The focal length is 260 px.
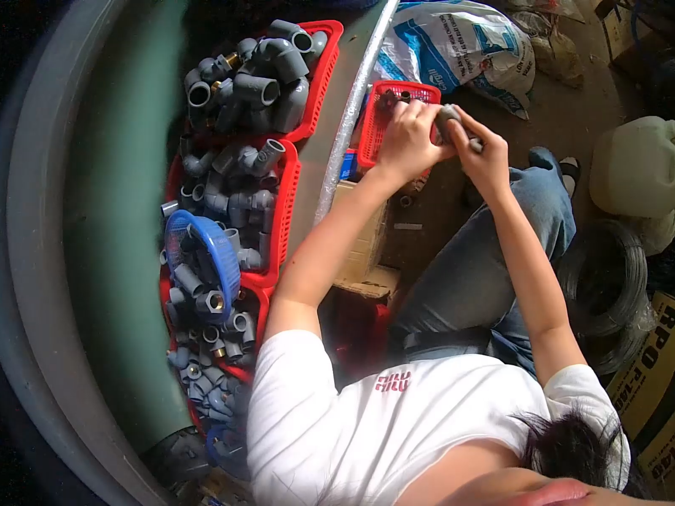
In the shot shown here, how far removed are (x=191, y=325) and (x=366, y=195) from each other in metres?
0.393

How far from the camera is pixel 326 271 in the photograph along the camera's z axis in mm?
344

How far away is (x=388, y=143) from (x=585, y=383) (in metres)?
0.412

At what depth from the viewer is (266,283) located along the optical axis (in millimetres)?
358

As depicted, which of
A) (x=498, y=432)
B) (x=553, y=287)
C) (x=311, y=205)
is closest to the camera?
(x=498, y=432)

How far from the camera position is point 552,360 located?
0.762 ft

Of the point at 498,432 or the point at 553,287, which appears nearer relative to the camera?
the point at 498,432

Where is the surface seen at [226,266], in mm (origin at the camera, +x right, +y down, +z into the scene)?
(-140, 17, 305)

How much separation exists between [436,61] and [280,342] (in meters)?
0.921

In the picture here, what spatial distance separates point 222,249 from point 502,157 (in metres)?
0.386

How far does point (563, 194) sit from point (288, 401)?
0.487 m

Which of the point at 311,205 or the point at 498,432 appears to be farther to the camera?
the point at 311,205

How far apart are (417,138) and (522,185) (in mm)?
186

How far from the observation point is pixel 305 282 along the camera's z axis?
13.21 inches

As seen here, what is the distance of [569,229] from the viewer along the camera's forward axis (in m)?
0.306

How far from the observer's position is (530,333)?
0.294 metres

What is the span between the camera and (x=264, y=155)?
11.74 inches

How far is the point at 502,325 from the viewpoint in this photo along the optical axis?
395 mm

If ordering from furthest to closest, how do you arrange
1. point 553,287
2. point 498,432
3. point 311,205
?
1. point 311,205
2. point 553,287
3. point 498,432

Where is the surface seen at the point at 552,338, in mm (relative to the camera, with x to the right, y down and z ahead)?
(288, 116, 248)

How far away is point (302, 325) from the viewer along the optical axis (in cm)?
32.1

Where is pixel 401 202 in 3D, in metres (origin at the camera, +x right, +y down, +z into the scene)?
(0.239, -0.195, 0.954)
